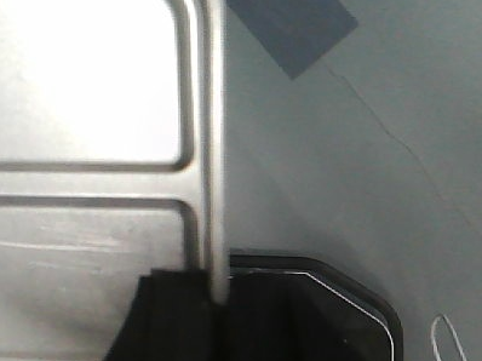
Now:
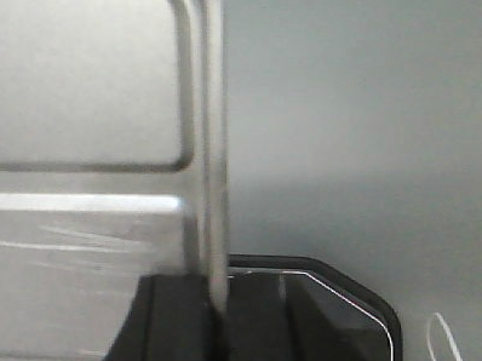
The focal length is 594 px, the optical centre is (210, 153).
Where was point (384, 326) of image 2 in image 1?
[385, 326]
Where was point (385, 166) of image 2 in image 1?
[386, 165]
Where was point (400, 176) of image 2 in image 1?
[400, 175]
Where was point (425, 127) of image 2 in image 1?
[425, 127]
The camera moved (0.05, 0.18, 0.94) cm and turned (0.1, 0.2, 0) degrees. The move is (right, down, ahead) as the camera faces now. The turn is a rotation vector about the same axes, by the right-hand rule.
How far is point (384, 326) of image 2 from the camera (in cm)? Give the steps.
Match in image 1: (385, 326)
Lens distortion: small
Corrected for the turn = (385, 326) rotated by (-0.1, -0.2, 0) degrees = (383, 327)
Disparity in x = 383 - 384 = -1 px, too small to triangulate
Depth ≈ 116.8 cm
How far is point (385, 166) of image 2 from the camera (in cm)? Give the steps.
Match in image 1: (386, 165)
Lens distortion: small
Corrected for the turn = (386, 165) rotated by (-0.1, -0.2, 0) degrees = (384, 166)
Disparity in x = 384 - 385 = -1 px, too small to triangulate
Depth ≈ 91.4 cm
